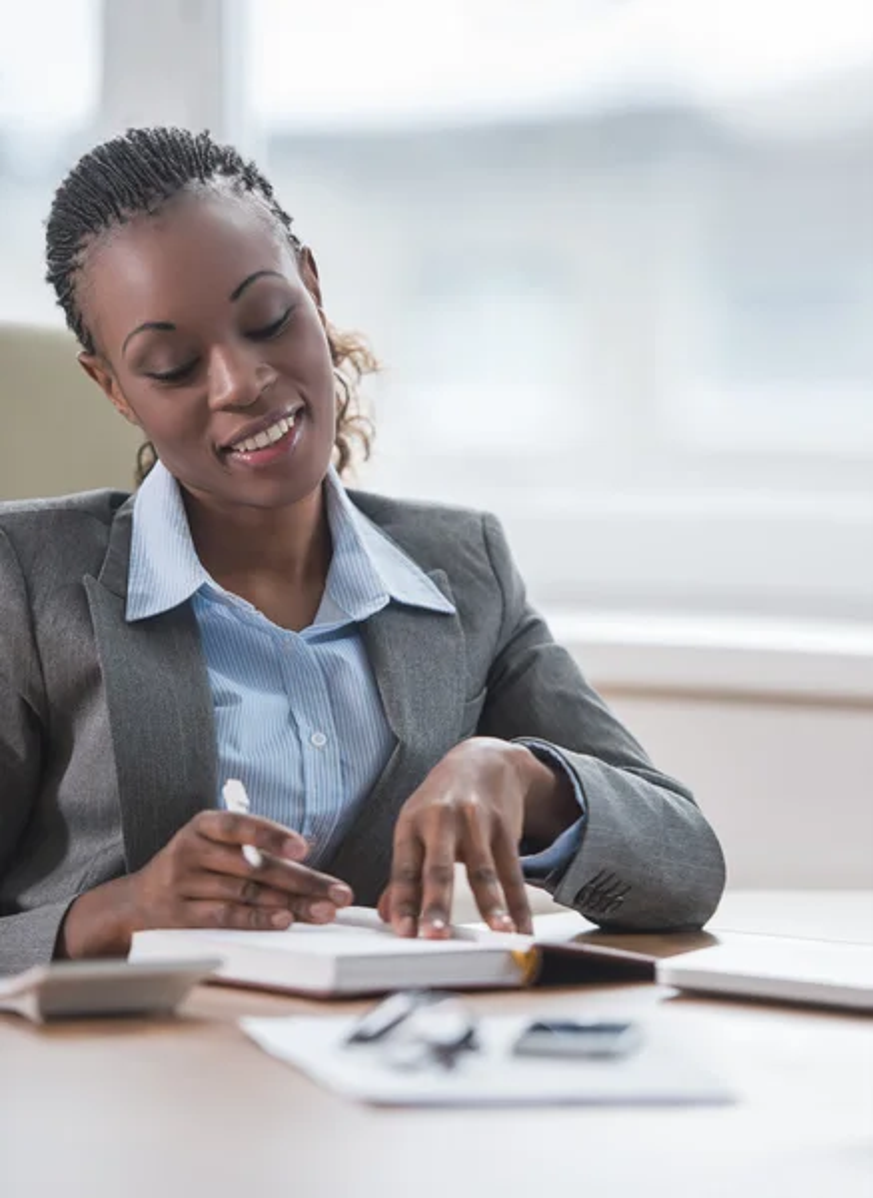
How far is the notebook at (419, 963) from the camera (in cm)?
173.0
